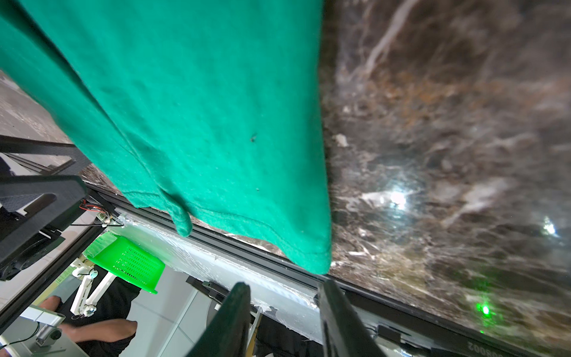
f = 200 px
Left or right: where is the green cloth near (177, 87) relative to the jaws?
left
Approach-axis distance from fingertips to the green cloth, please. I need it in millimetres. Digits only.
15
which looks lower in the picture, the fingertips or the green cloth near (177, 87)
the fingertips
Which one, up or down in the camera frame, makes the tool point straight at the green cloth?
up
